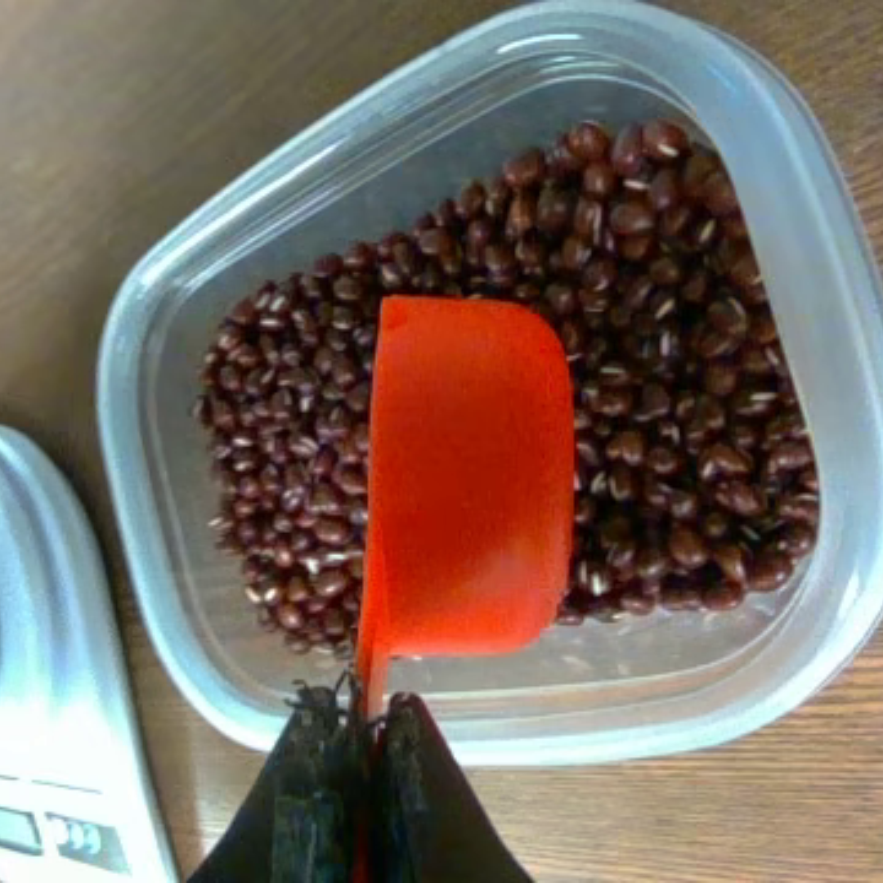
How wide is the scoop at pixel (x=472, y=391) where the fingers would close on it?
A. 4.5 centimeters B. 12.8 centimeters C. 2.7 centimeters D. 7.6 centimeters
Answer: C
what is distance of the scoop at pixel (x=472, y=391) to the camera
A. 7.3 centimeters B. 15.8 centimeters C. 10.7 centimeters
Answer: C
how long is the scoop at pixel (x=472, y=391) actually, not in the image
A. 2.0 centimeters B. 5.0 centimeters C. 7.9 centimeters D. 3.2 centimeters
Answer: B
